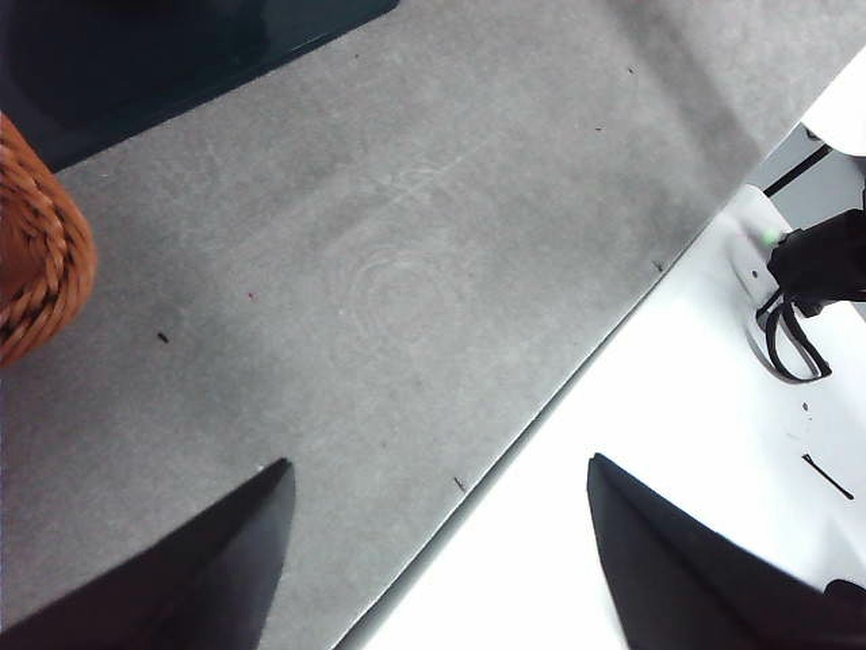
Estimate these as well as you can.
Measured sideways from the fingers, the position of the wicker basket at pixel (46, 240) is 5in to the left.
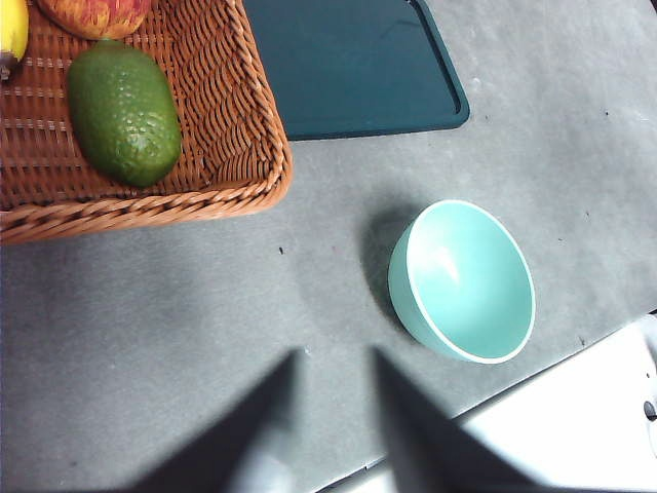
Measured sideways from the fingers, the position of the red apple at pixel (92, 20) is 6in to the left.
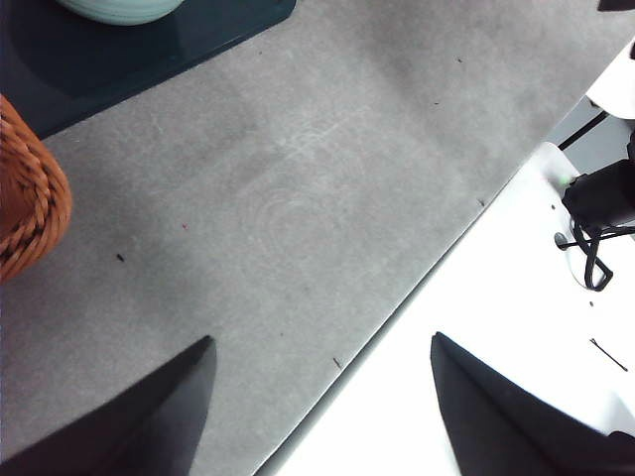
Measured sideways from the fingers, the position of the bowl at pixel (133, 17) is 5in to the left.
